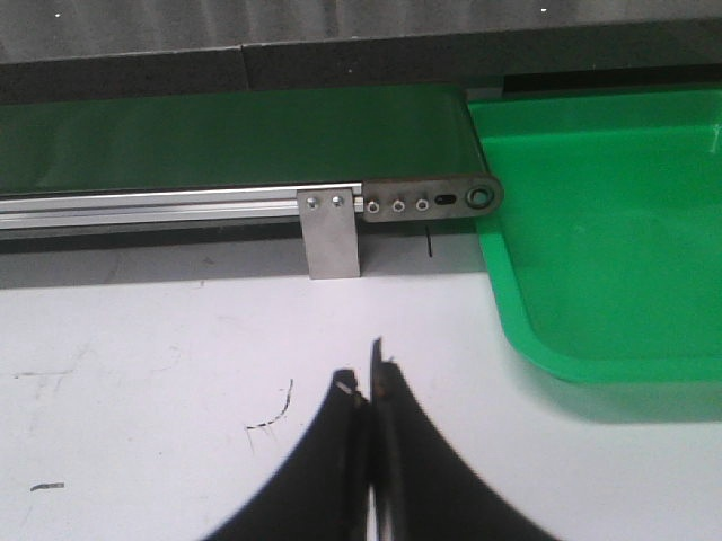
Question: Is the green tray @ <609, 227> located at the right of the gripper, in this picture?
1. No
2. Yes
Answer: 2.

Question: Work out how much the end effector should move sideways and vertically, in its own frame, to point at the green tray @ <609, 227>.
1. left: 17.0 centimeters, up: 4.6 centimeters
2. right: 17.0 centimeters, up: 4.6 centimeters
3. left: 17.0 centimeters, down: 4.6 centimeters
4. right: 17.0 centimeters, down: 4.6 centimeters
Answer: 4.

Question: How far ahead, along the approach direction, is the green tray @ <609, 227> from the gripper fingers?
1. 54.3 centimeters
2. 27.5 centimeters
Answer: 2.

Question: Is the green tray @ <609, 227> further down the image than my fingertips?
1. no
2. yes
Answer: 1.

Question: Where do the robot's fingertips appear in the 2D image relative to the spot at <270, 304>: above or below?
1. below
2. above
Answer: 1.

